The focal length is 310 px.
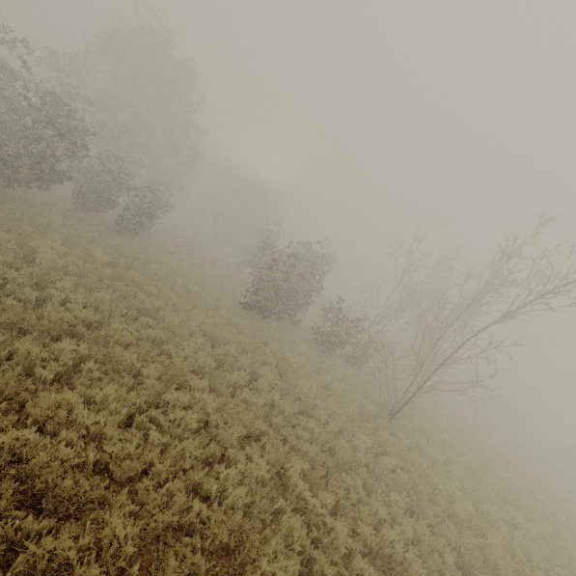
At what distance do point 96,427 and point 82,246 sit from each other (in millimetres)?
12862

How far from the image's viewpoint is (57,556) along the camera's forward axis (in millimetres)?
3802

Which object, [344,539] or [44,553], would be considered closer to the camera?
[44,553]

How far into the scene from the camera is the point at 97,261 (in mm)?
14540

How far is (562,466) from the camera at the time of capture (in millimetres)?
28901

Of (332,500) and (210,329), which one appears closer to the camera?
(332,500)

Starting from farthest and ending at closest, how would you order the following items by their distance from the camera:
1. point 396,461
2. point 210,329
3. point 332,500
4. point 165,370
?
point 210,329
point 396,461
point 165,370
point 332,500

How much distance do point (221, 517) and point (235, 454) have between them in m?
1.97

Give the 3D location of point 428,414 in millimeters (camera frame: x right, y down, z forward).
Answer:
(8827, 7938, 18960)

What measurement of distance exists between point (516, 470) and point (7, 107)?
33.5m

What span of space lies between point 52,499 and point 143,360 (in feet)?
15.2

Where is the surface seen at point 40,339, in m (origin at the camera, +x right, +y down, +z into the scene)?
(-5.96, 1.25, 7.54)

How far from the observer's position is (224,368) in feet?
35.6

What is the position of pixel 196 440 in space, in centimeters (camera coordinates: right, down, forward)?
(-185, 310, 623)

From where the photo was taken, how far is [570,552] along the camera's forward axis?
11229mm

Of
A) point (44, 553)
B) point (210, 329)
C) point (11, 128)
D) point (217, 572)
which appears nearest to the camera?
point (44, 553)

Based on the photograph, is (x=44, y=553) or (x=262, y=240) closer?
(x=44, y=553)

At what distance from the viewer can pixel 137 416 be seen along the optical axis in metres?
6.66

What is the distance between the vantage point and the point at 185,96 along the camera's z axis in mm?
29326

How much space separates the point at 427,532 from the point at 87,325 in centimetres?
1122

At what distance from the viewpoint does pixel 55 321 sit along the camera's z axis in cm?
771

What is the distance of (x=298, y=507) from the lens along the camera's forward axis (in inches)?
259

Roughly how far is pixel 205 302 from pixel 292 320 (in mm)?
7021
